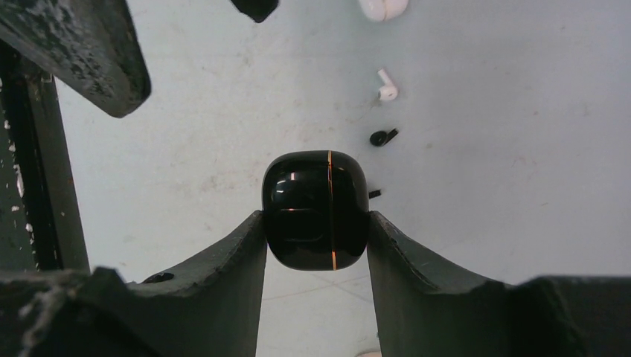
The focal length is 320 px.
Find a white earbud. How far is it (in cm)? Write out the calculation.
Location: (388, 91)
Opposite edges: (387, 74), (389, 100)
Span in pixels = √((389 - 387)² + (100 - 74)²) = 26 px
Real span ≈ 2.6 cm
Distance = focal length × real span / span in pixels = 320 × 2.6 / 26 = 32.0 cm
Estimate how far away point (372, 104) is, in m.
0.307
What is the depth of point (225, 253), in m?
0.095
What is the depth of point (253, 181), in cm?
28.8
